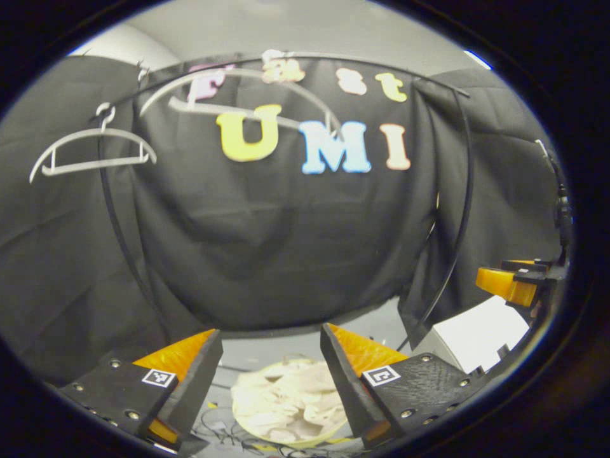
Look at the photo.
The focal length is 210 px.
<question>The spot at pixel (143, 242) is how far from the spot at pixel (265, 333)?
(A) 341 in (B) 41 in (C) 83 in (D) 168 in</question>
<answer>B</answer>
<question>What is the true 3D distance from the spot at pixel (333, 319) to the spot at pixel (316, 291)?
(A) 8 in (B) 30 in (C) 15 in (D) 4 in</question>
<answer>C</answer>
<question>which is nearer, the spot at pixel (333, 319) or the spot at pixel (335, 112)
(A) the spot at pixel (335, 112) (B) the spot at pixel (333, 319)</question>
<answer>A</answer>
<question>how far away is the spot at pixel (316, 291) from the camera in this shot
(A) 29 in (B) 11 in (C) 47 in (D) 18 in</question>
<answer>C</answer>
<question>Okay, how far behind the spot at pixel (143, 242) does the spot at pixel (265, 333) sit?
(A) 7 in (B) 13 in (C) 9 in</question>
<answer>B</answer>
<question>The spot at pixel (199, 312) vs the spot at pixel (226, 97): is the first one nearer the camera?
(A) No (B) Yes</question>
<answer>A</answer>
